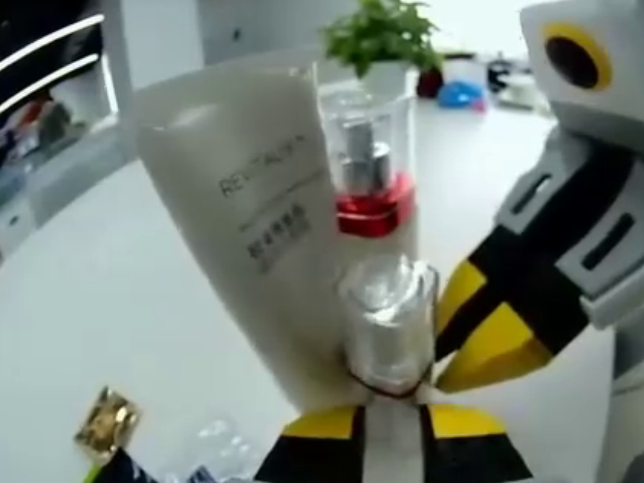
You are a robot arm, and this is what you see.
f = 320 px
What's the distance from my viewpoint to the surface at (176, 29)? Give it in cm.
197.8 cm
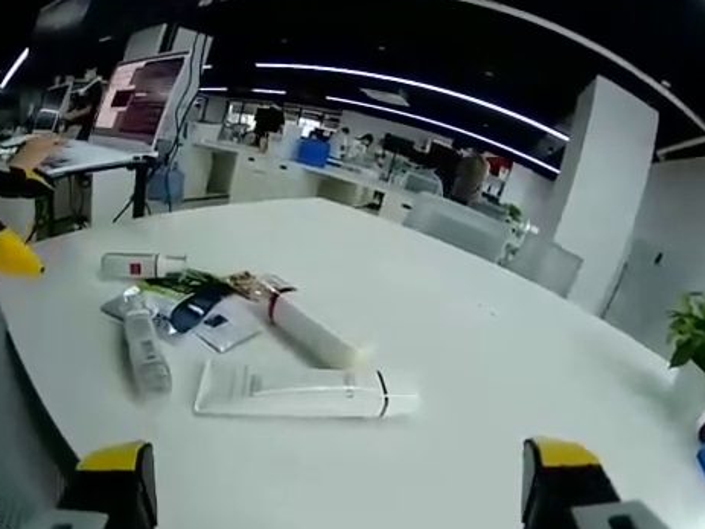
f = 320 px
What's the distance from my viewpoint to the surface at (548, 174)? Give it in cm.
449.7 cm
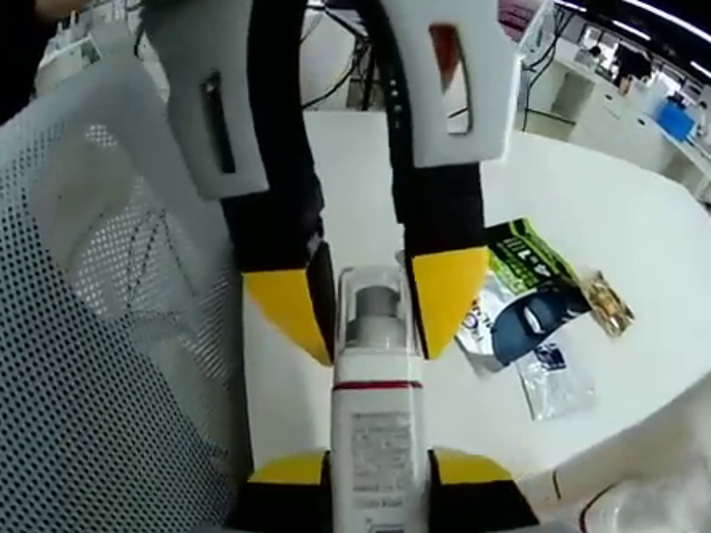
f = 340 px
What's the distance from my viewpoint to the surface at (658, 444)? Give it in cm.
6.9 cm
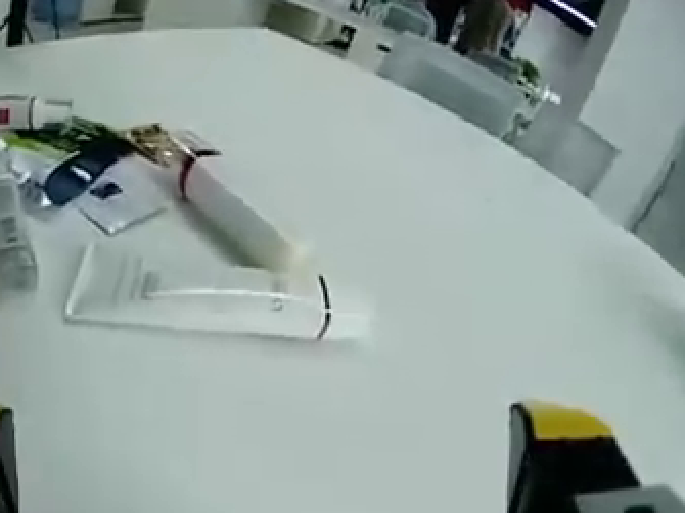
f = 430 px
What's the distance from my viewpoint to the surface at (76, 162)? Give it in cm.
30.3 cm
